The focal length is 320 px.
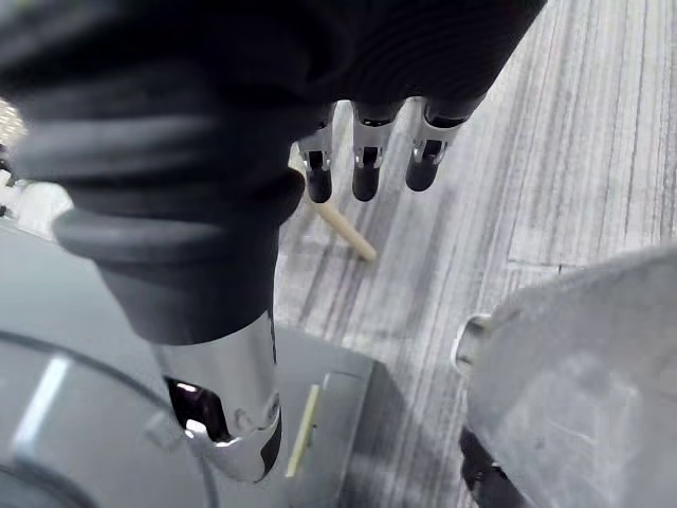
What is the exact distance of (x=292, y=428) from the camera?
325 millimetres

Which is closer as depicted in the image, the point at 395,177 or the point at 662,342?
the point at 662,342

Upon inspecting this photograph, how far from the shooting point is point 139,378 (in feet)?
0.693

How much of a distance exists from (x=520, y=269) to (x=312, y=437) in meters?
0.335

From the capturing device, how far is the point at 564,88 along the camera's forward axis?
49.2cm

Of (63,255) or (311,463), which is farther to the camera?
(311,463)

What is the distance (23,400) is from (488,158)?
23.60 inches

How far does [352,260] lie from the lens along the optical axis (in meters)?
0.591

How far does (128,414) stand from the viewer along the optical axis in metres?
0.208

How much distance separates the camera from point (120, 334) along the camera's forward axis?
201 millimetres

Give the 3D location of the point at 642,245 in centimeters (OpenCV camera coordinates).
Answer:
(35.7, -2.3, 36.1)

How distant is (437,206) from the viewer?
0.535m

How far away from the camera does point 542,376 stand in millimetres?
109

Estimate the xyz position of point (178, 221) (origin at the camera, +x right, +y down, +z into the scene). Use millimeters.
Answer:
(-23, -7, 48)

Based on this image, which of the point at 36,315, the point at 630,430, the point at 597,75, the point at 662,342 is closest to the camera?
the point at 662,342

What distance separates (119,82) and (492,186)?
0.541 m

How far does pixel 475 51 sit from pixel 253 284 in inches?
2.49
